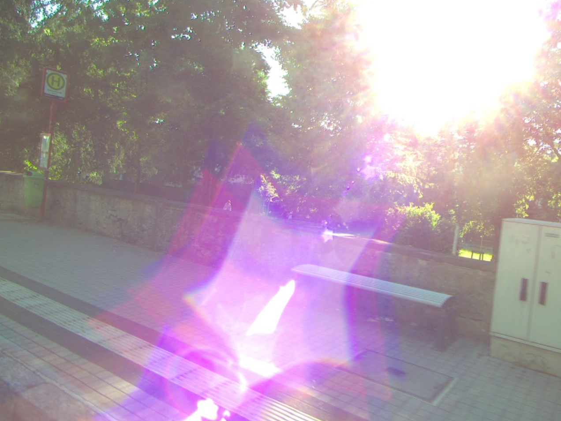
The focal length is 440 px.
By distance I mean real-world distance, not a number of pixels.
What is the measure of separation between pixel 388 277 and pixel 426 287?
18.3 inches

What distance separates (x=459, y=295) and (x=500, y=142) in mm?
3911

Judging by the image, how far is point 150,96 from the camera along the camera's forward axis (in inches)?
454

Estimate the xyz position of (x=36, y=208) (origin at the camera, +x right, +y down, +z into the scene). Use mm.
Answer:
(-4965, -50, 9662)

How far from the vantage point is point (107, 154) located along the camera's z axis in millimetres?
13113

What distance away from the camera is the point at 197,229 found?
23.2 ft

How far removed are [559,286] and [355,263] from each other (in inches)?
90.5

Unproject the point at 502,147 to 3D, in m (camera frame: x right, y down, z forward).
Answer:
(3.96, -1.08, 7.34)

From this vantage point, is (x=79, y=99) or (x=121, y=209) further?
(x=79, y=99)

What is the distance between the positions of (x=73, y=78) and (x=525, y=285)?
11.8 m

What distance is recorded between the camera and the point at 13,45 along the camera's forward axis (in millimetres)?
12344

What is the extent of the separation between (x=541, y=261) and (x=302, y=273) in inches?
97.3

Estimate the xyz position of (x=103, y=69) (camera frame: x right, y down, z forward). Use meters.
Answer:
(-4.58, -3.57, 12.10)

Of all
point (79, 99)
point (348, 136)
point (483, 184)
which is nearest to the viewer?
point (483, 184)

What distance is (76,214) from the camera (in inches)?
369

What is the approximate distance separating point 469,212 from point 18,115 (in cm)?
1178

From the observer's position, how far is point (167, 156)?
9590 mm

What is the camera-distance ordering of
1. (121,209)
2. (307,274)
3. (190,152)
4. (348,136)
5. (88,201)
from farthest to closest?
1. (348,136)
2. (190,152)
3. (88,201)
4. (121,209)
5. (307,274)

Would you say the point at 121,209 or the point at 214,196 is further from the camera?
the point at 214,196

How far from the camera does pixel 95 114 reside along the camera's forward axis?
12569mm

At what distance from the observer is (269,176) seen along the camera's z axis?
34.8 feet

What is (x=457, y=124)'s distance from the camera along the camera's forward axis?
22.6ft
